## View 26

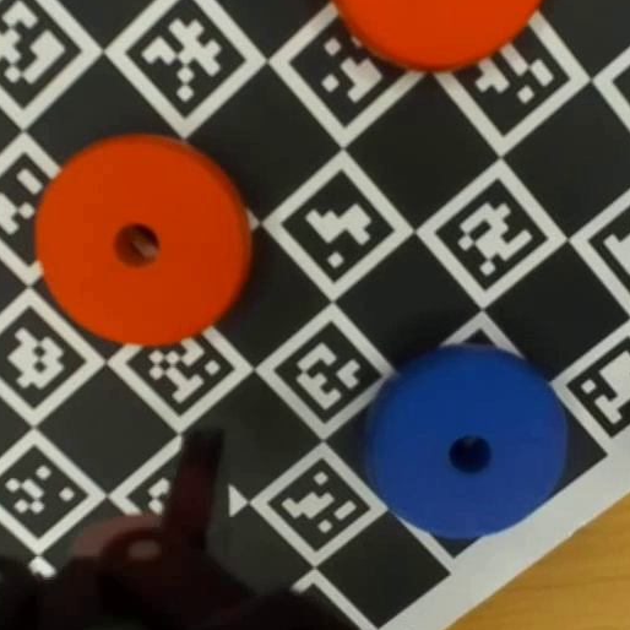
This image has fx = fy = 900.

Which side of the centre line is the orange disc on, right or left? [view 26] left
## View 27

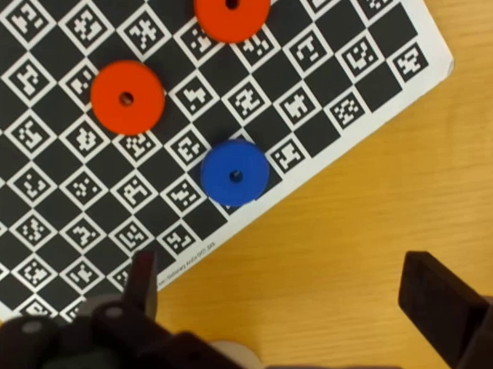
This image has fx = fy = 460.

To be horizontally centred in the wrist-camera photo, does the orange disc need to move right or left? right
